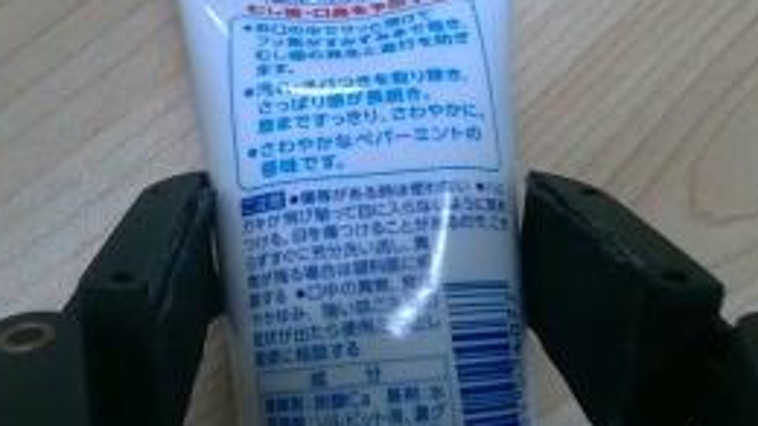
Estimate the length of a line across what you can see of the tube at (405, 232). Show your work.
Actual span ≈ 4.1 cm
Edge pixels: (220, 243), (517, 226)
Span in pixels = √((517 - 220)² + (243 - 226)²) = 297 px
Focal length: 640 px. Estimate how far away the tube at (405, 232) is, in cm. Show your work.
Distance from the camera = focal length × actual span / span in pixels = 640 × 4.1 / 297 = 8.8 cm
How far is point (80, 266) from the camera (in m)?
0.12
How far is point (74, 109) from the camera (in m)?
0.12
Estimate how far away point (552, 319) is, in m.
0.09
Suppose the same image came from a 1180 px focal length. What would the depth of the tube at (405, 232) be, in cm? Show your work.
Distance from the camera = focal length × actual span / span in pixels = 1180 × 4.1 / 297 = 16.3 cm
